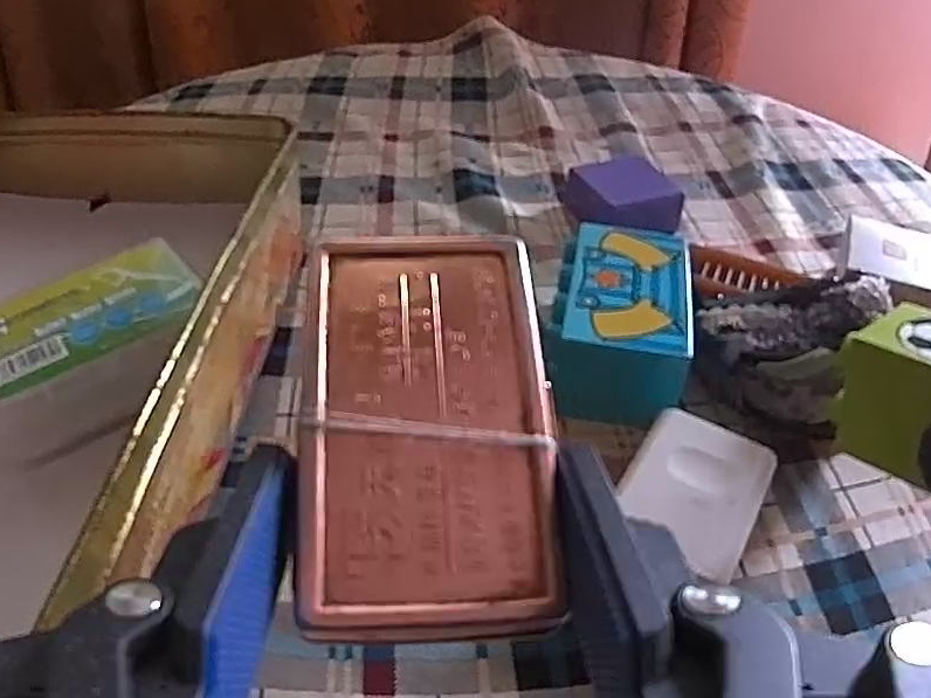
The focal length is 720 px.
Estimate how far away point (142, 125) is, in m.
0.272
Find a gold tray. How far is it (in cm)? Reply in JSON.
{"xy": [139, 156], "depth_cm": 27.9}
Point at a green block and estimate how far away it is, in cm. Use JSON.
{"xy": [919, 367], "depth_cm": 12.7}
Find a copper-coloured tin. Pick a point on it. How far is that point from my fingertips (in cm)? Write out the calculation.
Where the fingertips would meet: pixel (419, 469), depth: about 13.1 cm
Copper-coloured tin: pixel (426, 525), depth: about 10.5 cm
Ahead = object depth - fingertip depth = 10.5 - 13.1 = -2.6 cm
Right of the fingertips: about 0.1 cm
Down from the fingertips: about 0.2 cm
Total distance = sqrt(ahead^2 + right^2 + down^2) = sqrt((-2.6)^2 + 0.1^2 + 0.2^2) = 2.6 cm
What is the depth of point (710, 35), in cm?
63.8
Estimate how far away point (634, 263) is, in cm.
22.4
